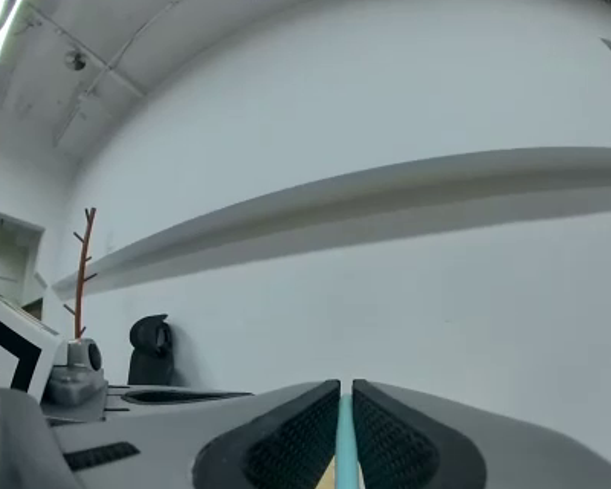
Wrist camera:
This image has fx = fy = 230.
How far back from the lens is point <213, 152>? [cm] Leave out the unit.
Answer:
93
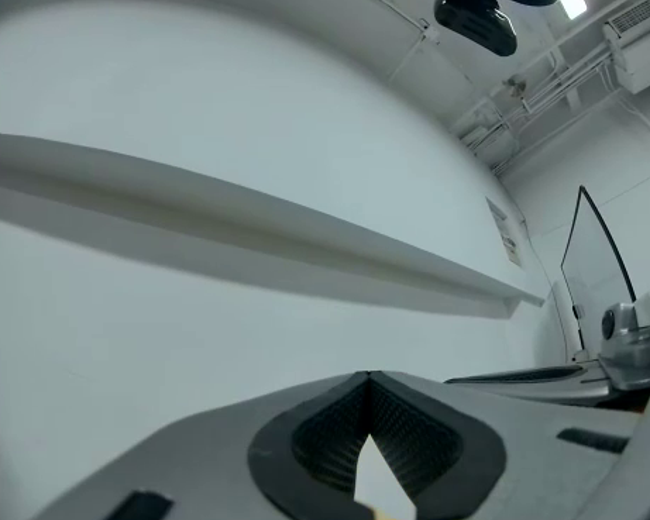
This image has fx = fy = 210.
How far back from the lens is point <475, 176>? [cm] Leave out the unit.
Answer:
142
